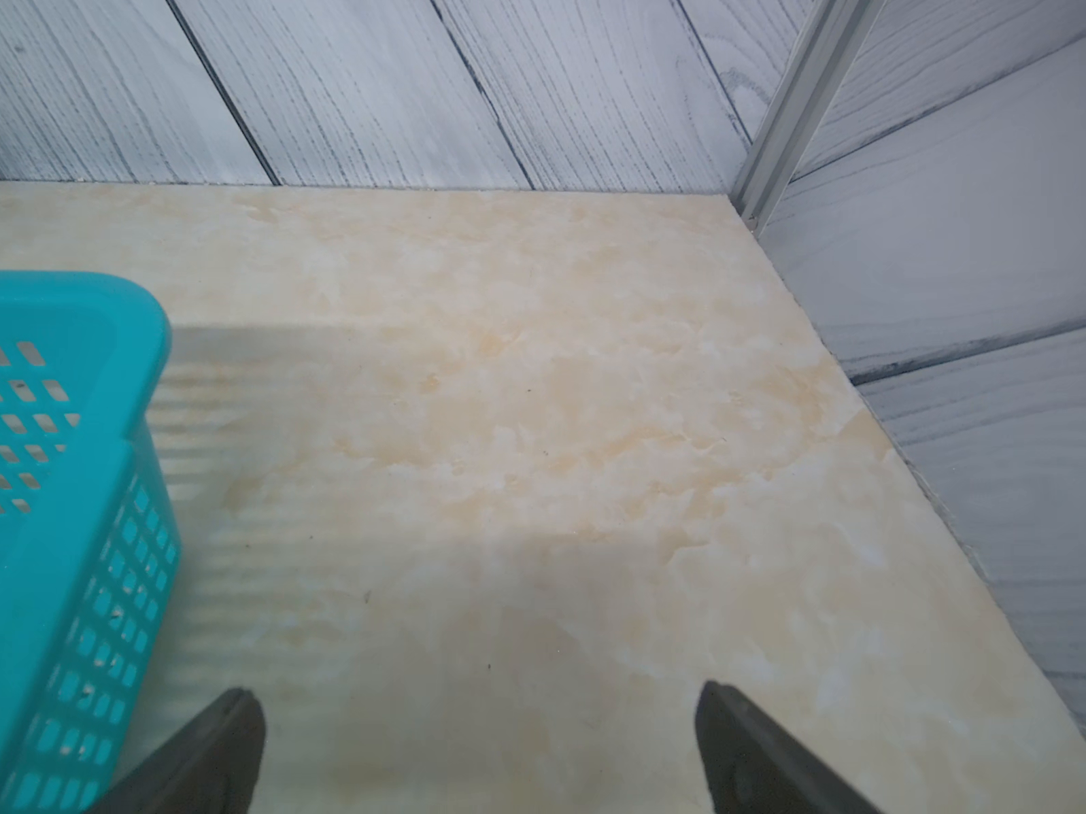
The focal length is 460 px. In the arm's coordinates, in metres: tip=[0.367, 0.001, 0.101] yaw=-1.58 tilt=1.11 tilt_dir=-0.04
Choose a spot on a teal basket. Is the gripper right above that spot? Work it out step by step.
Teal basket: pixel (35, 672)
Where the gripper would land: (471, 740)
Gap right in the image: about -0.082 m
Gap up in the image: about -0.001 m
Image right, in the arm's axes = (cos(yaw), sin(yaw)) = (cos(-1.58), sin(-1.58)) = (-0.009, -1.000)
Image up, in the arm's axes = (-sin(yaw), cos(yaw)) = (1.000, -0.009)
Move = gap right * image right + gap up * image up = -0.082 * (-0.009, -1.000) + (-0.001) * (1.000, -0.009) = (0.000, 0.082) m
Target = tip + move = (0.367, 0.001) + (0.000, 0.082) = (0.367, 0.083) m
Distance to move = sqrt(0.000^2 + 0.082^2) = 0.082 m
Lined up (within 0.02 m)? 0.082 >= 0.02, so no
